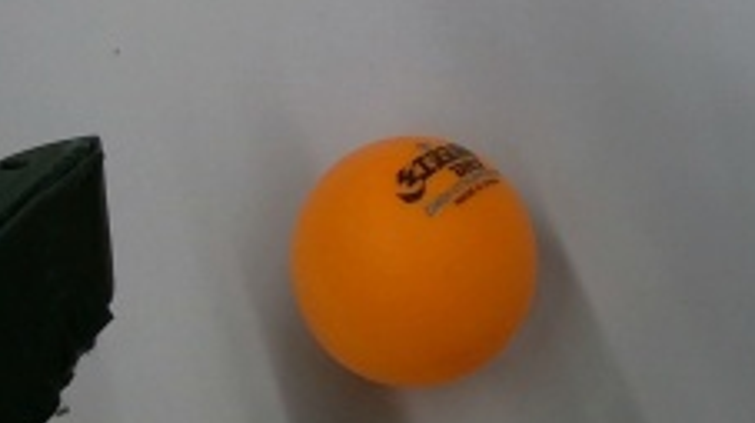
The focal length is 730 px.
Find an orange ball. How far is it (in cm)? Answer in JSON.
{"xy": [414, 264], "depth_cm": 10.3}
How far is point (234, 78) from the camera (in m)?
0.154
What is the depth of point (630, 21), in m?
0.159
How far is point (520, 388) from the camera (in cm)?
13.4
